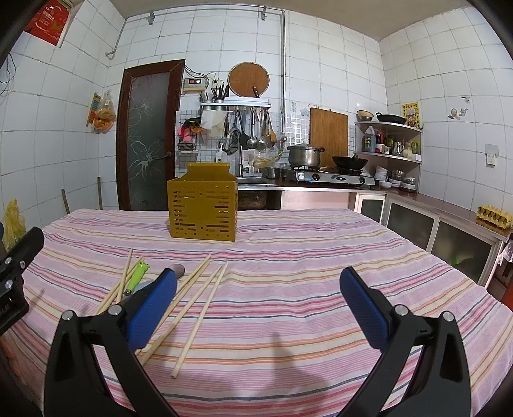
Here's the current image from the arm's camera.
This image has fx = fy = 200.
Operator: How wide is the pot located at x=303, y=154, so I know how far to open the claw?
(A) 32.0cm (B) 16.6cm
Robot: B
